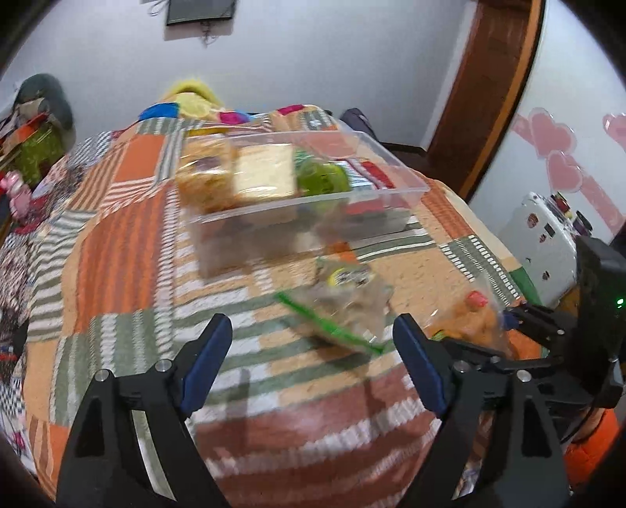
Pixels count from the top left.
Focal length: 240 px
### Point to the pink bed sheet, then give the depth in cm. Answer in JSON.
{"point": null, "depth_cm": null}

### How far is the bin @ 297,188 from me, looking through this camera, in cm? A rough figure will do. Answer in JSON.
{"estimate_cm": 20}

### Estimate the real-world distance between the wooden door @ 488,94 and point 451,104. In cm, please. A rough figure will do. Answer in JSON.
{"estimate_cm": 43}

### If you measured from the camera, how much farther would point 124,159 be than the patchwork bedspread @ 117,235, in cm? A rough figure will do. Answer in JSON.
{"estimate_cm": 19}

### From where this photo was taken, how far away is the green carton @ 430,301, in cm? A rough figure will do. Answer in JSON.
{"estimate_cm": null}

